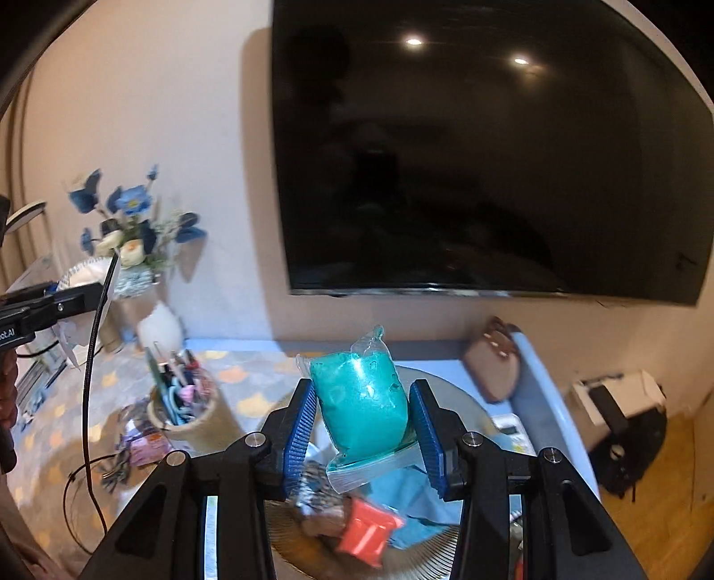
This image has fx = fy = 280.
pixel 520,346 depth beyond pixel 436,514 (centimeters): 17
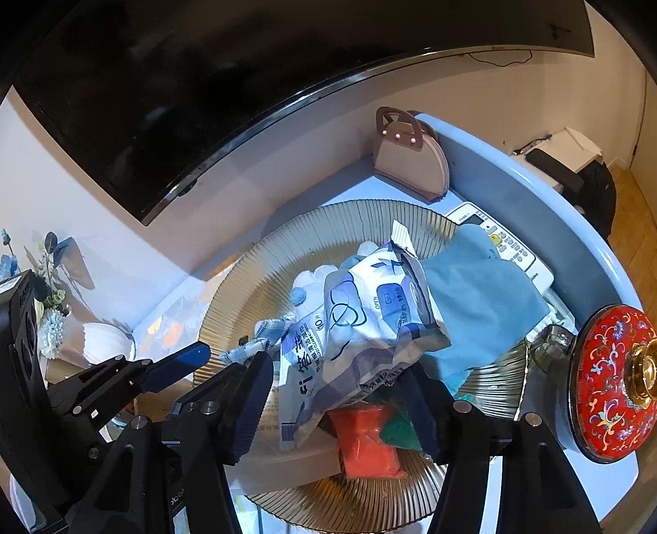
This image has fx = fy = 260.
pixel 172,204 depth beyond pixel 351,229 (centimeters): 6
